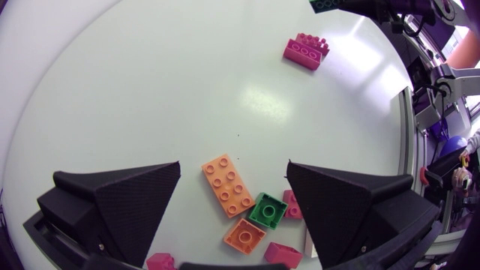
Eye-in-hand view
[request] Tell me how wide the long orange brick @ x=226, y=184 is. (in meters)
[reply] 0.031
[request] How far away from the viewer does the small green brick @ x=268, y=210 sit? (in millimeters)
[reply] 159
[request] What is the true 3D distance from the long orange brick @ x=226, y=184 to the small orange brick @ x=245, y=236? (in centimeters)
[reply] 6.0
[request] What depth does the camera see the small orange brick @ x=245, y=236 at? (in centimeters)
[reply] 14.6
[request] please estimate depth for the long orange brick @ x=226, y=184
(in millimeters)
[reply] 166
